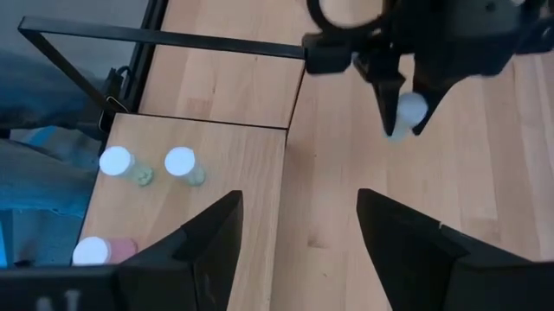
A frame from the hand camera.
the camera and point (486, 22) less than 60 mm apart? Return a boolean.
false

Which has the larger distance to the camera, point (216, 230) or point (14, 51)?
point (14, 51)

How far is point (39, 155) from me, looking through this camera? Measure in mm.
664 mm

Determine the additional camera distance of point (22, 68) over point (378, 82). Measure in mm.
404 mm

